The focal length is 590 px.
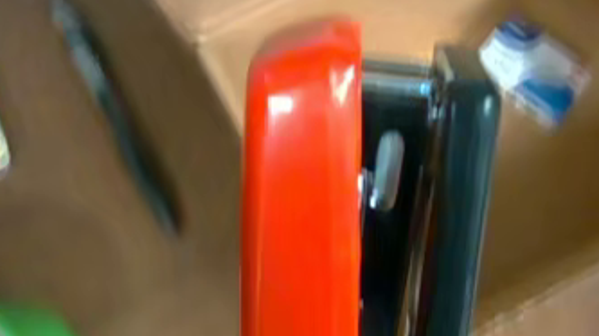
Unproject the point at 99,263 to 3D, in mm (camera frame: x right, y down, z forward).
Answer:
(-100, 48, 299)

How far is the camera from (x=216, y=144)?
308mm

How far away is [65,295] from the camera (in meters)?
0.297

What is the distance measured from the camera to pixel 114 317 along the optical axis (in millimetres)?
292

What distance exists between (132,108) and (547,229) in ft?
0.728

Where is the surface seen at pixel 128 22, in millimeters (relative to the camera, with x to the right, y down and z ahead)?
(-89, -76, 328)

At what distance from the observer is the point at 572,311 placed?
0.273 metres

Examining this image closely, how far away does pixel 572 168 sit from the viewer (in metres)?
0.288

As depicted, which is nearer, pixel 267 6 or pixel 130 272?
pixel 267 6

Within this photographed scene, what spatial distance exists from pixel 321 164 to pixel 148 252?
9.85 inches

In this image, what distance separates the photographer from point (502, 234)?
28.4cm

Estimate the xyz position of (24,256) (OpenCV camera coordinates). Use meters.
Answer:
(-0.138, 0.045, 0.304)

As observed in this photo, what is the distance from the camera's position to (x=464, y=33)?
30.9 centimetres

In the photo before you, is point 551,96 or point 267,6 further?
point 551,96

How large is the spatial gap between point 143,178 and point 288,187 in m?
0.252

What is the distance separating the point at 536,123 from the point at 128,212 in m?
0.214

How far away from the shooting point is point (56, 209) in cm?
30.8

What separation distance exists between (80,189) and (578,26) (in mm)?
273

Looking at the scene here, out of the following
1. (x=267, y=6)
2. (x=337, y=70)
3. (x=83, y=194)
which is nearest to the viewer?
(x=337, y=70)

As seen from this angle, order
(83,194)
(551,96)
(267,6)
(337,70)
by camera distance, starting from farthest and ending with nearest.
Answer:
1. (83,194)
2. (551,96)
3. (267,6)
4. (337,70)

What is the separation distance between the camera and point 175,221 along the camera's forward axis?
0.986 feet

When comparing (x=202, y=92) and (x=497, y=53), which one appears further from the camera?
(x=202, y=92)
